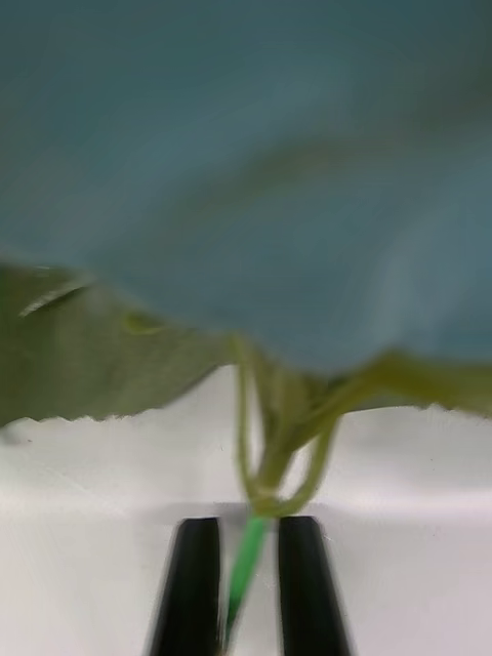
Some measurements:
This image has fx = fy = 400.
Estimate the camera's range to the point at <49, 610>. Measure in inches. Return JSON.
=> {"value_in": 5.3}
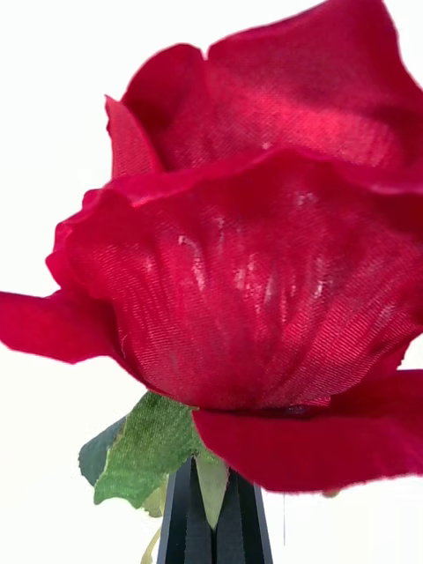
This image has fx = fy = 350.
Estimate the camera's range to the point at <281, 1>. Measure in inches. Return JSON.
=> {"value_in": 9.3}
